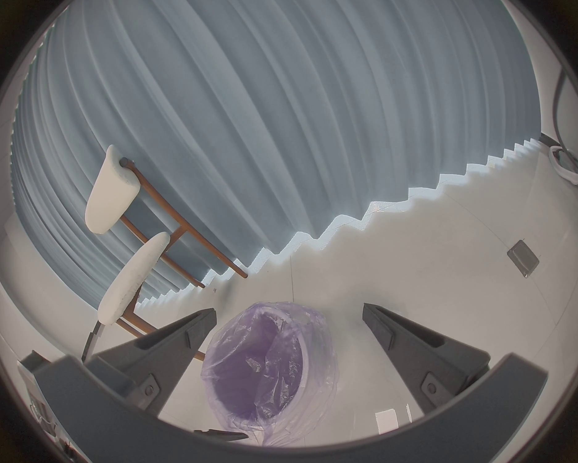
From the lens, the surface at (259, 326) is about 0.304 metres away.
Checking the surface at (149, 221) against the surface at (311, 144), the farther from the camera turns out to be the surface at (149, 221).
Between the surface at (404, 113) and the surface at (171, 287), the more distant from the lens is the surface at (171, 287).
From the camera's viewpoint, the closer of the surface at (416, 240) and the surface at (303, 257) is the surface at (416, 240).
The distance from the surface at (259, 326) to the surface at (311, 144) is 0.584 metres.
